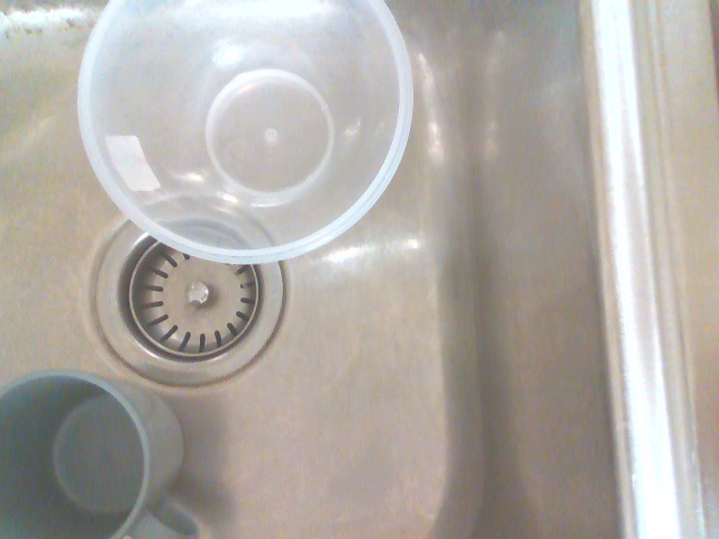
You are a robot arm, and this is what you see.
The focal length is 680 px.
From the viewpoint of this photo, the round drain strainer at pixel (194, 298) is 341 mm away.
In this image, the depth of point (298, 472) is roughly 333 mm.
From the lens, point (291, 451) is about 334 mm away.
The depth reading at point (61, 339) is 338 mm.
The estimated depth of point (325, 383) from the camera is 337 mm.
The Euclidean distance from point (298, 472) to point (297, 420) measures 25 mm.
